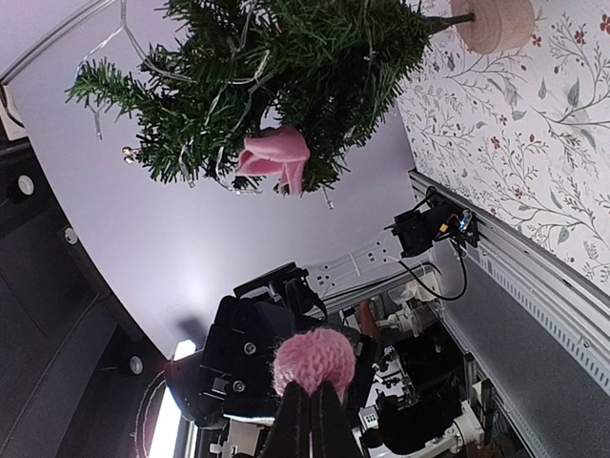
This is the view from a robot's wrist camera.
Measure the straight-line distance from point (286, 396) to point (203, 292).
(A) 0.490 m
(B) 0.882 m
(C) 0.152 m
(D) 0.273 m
(B)
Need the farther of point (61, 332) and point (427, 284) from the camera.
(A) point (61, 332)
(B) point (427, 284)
(A)
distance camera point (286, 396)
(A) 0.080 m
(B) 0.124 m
(A)
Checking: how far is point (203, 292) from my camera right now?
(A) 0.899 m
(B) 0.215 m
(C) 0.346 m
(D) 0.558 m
(A)
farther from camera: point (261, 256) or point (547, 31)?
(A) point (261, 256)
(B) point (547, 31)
(A)
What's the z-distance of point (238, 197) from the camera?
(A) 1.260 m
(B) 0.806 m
(B)
